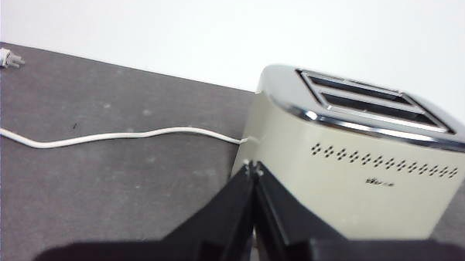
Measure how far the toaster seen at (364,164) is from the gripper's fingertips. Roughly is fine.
From the end effector fingertips to the toaster seen at (364,164) it is 241 millimeters.
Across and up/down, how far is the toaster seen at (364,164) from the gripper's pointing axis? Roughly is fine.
The alignment correction needed for the toaster seen at (364,164) in the gripper's frame is 108 millimeters right and 106 millimeters down.
